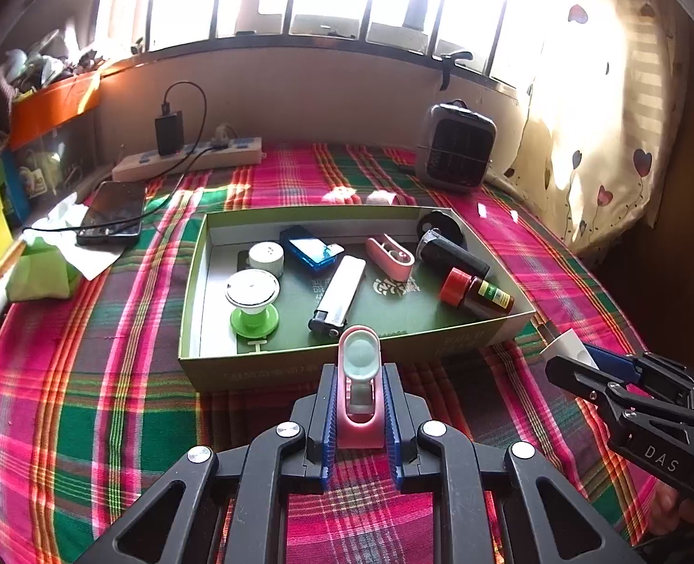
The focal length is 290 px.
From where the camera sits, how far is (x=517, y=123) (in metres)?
0.51

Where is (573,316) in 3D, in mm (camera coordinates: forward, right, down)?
(247, 246, 34)

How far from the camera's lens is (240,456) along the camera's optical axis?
0.07 m

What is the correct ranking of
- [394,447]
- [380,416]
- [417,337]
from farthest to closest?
[417,337]
[380,416]
[394,447]

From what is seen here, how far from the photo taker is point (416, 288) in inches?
9.45

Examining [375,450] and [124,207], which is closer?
[375,450]

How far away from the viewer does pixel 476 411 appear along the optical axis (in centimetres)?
16.3

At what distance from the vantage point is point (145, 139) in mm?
428

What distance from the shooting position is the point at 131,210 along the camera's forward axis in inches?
10.31

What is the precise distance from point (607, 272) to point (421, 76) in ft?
2.76

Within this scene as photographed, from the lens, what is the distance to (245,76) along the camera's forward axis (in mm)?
412

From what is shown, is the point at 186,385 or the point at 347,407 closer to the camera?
the point at 347,407

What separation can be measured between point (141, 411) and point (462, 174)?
47.5cm

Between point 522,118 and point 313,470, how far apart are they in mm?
716

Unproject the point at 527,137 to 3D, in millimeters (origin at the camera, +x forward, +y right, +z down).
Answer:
(500, 396, -328)

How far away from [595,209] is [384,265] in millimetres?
578

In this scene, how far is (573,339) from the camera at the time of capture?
0.15m

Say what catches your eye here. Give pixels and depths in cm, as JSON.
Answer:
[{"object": "red-capped brown bottle", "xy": [476, 293], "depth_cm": 20.3}, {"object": "white lighter", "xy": [338, 295], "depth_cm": 20.6}, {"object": "phone", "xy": [114, 213], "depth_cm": 24.5}, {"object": "white cap", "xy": [266, 255], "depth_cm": 21.5}, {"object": "small grey heater", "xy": [454, 146], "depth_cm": 37.9}, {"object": "lens", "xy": [360, 383], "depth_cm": 10.4}]
